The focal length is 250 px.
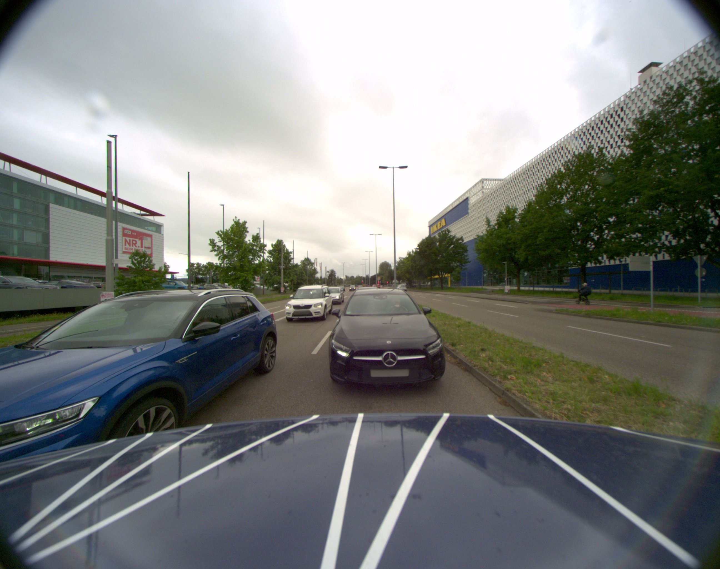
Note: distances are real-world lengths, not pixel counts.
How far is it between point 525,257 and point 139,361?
39.7 m

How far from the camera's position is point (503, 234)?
38.9 metres

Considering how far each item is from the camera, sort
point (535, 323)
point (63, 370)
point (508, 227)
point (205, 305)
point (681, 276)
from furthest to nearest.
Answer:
1. point (508, 227)
2. point (681, 276)
3. point (535, 323)
4. point (205, 305)
5. point (63, 370)

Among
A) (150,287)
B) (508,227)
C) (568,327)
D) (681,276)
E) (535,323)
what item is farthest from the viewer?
(508,227)

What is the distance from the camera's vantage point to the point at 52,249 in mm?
60241

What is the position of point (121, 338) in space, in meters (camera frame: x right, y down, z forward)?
(-3.36, 0.72, 3.54)

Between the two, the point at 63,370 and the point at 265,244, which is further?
the point at 265,244

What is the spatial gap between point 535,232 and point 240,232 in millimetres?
36323

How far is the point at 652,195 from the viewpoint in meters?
17.6

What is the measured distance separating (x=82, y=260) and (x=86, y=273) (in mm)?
3406

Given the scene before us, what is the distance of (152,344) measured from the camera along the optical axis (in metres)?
3.63

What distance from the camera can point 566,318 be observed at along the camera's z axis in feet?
42.2

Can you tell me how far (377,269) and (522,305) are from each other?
33995 millimetres

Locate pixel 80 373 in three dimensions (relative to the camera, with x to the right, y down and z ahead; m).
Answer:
(-2.36, 0.73, 2.13)

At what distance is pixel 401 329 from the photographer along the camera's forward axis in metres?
4.09

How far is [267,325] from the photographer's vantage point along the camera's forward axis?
477 cm

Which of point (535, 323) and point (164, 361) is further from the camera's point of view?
point (535, 323)

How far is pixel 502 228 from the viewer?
40413mm

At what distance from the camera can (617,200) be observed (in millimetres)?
22528

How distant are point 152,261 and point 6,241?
68.0 meters

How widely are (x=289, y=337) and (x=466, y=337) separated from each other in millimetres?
5448

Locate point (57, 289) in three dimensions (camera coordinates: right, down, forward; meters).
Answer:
(-20.60, 0.17, 17.11)

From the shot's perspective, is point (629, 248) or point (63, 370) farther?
point (629, 248)
